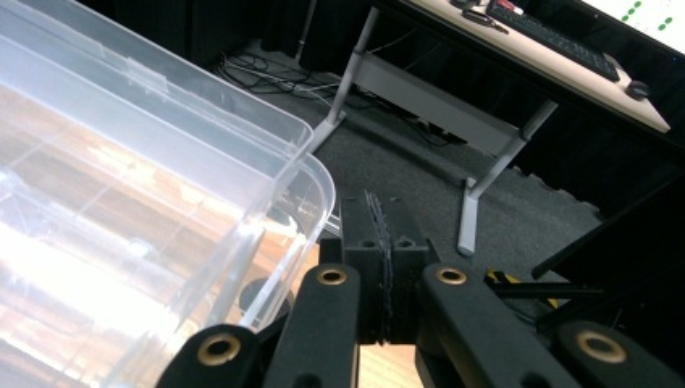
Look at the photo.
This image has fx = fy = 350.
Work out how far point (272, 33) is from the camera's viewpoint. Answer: 191.5 cm
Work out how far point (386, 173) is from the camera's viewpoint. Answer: 161.4 cm
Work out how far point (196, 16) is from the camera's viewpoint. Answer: 132.2 cm
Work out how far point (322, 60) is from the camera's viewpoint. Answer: 194.6 cm
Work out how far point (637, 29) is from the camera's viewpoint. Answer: 113.6 cm
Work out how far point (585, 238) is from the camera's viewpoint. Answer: 100.3 cm
